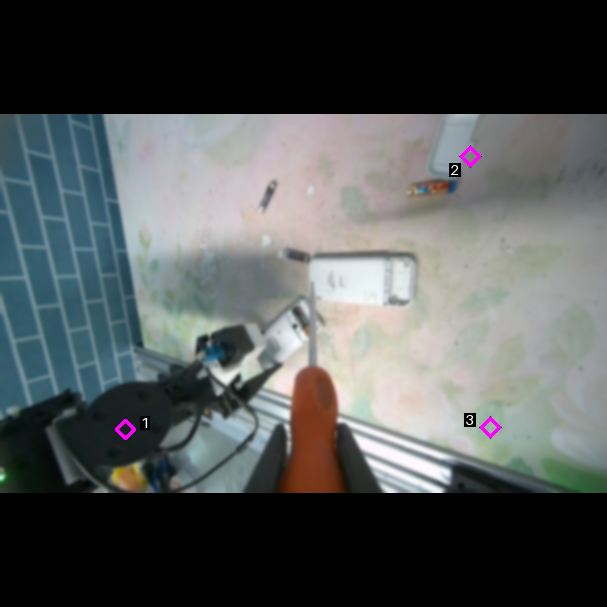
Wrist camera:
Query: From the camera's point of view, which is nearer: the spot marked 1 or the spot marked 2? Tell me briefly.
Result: the spot marked 1
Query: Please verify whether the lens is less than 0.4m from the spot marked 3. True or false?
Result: true
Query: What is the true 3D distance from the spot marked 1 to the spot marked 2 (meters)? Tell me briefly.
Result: Straight line: 0.374m.
